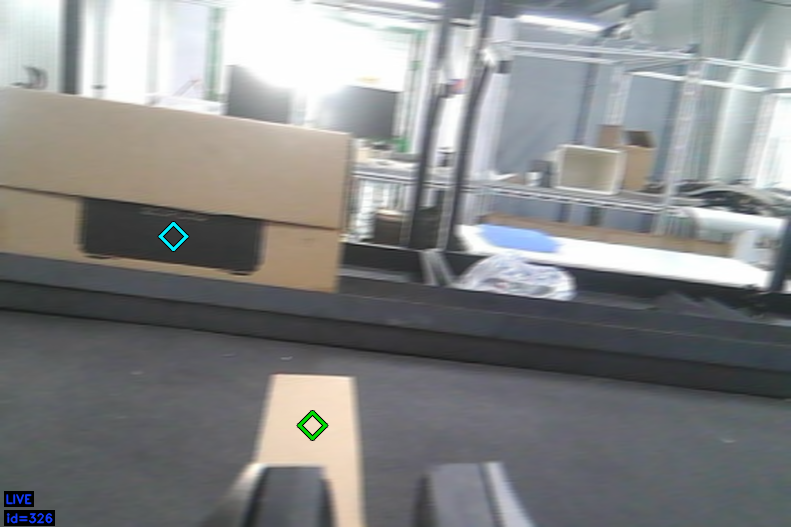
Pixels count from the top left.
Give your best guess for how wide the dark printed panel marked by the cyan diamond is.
0.074 m.

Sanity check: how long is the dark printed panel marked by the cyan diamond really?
0.249 m.

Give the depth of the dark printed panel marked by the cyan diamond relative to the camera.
0.978 m.

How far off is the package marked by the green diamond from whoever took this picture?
0.380 m.

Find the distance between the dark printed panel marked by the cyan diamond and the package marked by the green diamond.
0.667 m.

